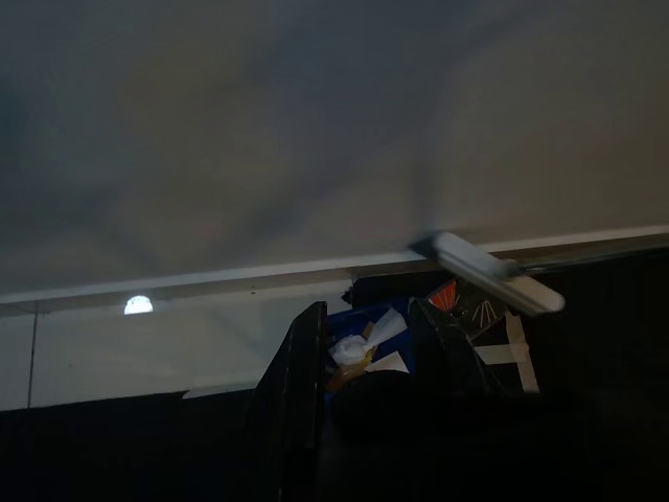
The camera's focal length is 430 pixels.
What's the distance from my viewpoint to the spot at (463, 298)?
0.705 m

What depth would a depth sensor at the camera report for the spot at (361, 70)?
0.280 m

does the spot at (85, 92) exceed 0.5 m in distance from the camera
no

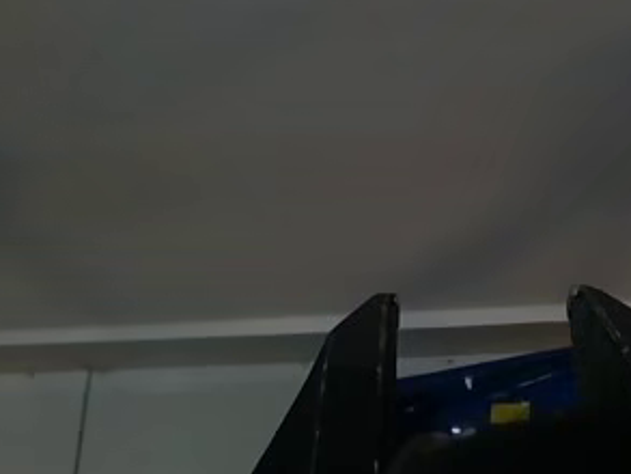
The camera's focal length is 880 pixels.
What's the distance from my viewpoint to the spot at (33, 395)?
0.886 m

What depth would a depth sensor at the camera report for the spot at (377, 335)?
0.111 m

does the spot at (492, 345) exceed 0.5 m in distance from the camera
yes

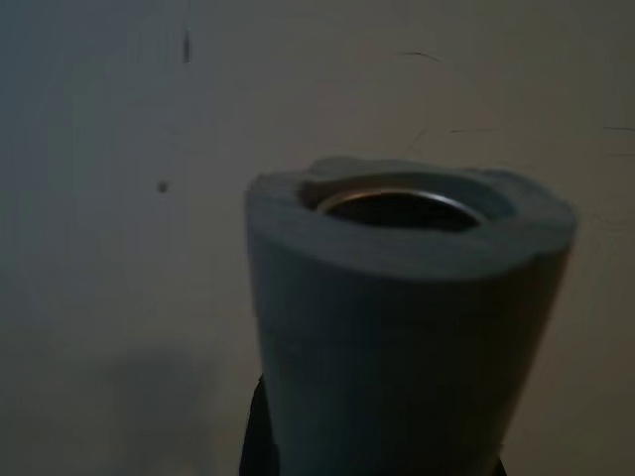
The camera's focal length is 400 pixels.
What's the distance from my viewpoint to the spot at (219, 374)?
0.379 m

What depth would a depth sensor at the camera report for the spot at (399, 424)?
0.075 m

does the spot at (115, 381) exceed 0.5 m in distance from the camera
no

